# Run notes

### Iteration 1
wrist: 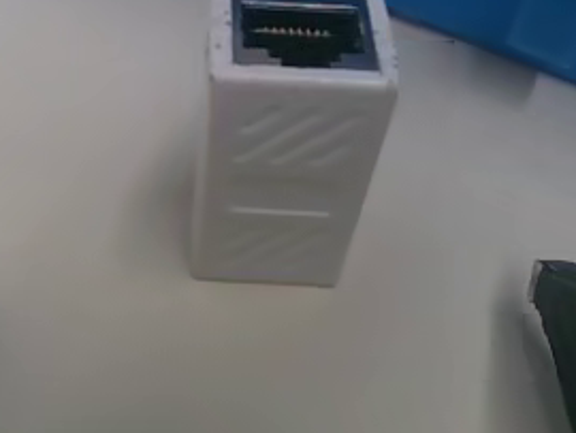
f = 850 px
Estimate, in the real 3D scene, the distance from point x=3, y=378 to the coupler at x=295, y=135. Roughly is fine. 2in
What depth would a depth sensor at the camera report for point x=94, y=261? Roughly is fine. 4in

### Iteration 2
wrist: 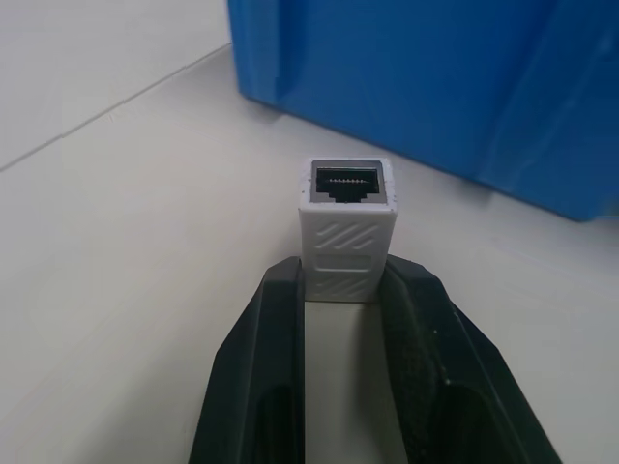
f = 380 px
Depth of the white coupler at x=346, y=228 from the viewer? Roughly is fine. 3in

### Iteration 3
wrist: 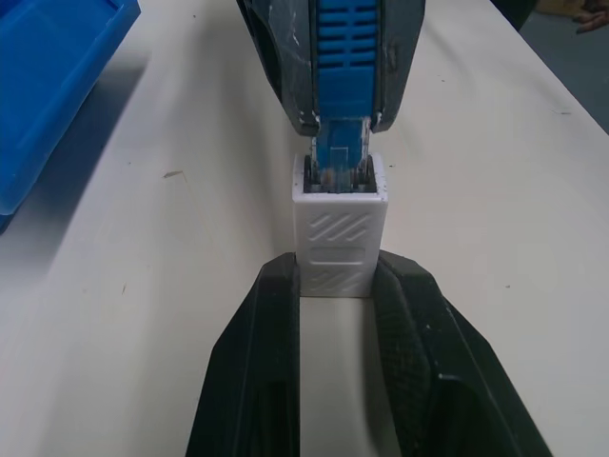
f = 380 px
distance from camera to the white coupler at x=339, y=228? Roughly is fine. 3in
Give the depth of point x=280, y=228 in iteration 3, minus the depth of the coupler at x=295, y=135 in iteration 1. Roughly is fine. 1in

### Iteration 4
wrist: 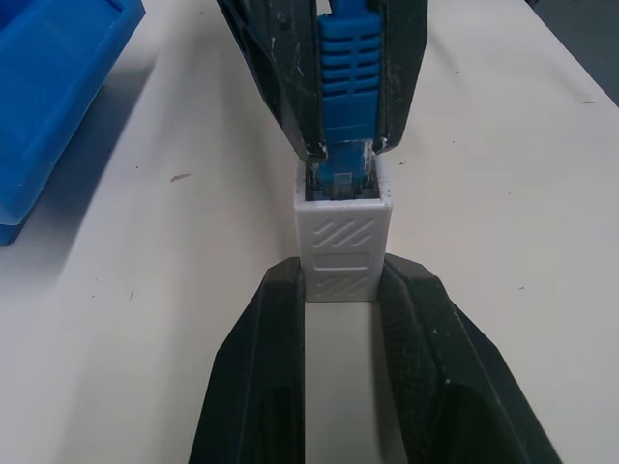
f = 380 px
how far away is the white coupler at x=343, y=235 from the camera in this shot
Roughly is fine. 3in
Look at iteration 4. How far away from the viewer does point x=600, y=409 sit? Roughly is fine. 3in
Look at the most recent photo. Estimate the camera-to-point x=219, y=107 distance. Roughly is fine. 6in
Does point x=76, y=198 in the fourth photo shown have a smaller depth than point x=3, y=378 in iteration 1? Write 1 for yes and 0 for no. 0
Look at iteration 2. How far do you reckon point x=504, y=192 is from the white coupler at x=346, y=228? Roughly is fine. 3in
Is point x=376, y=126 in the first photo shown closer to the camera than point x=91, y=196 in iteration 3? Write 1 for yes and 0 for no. 1
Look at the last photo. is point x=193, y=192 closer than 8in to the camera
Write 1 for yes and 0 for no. 1
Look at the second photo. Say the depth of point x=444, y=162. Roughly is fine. 5in
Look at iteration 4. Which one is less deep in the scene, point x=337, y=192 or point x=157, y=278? Point x=337, y=192
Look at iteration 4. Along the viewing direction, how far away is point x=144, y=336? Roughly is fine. 4in
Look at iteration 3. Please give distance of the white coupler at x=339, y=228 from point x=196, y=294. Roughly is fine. 2in
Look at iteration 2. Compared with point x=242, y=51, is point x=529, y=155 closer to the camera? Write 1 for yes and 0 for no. 1
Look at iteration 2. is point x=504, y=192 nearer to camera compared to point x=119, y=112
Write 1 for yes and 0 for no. 1
